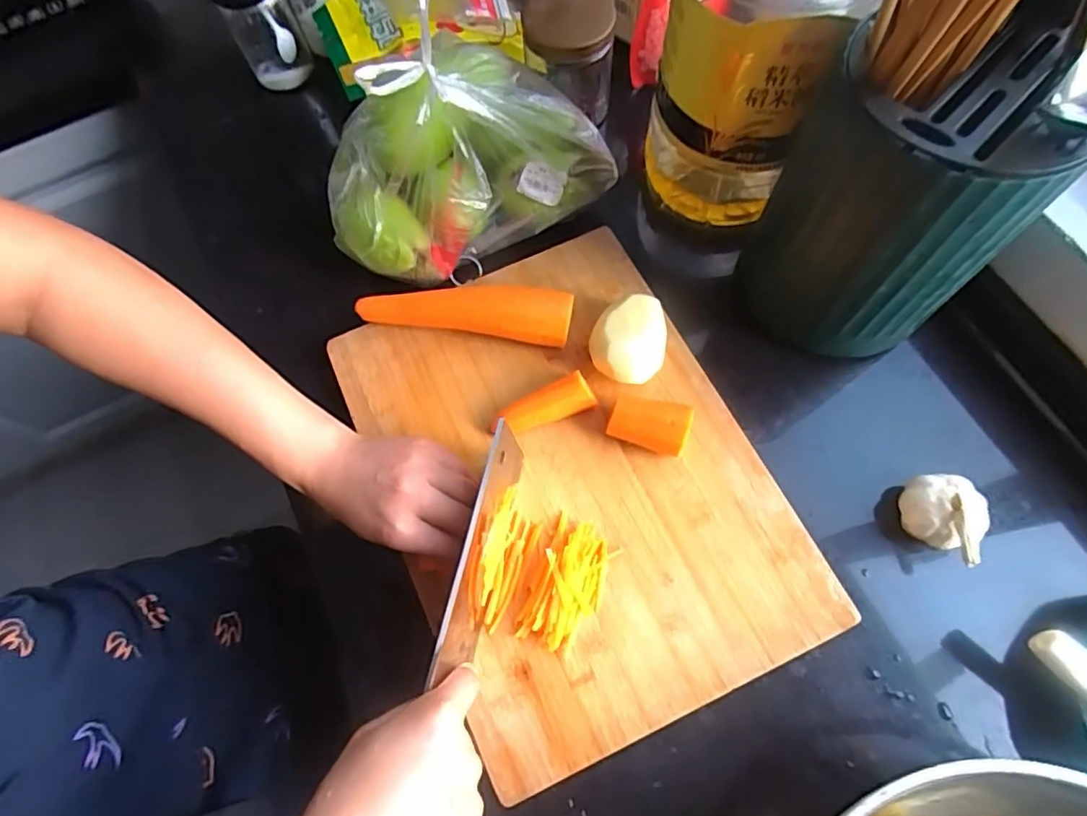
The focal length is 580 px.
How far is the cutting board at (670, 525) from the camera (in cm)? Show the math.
Edge pixels: (485, 277), (711, 703)
True span ≈ 36.7 cm
Span in pixels = sqrt((711 - 485)^2 + (703 - 277)^2) = 482 px
Depth = focal length * true span / span in pixels = 580 * 36.7 / 482 = 44.2 cm
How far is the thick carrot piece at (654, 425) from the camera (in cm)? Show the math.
Edge pixels: (611, 411), (688, 434)
True span ≈ 6.0 cm
Span in pixels = sqrt((688 - 611)^2 + (434 - 411)^2) = 80 px
Depth = focal length * true span / span in pixels = 580 * 6.0 / 80 = 43.5 cm
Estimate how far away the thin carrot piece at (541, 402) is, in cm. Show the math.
Edge pixels: (498, 421), (584, 378)
True span ≈ 7.4 cm
Span in pixels = sqrt((584 - 498)^2 + (421 - 378)^2) = 96 px
Depth = focal length * true span / span in pixels = 580 * 7.4 / 96 = 44.7 cm
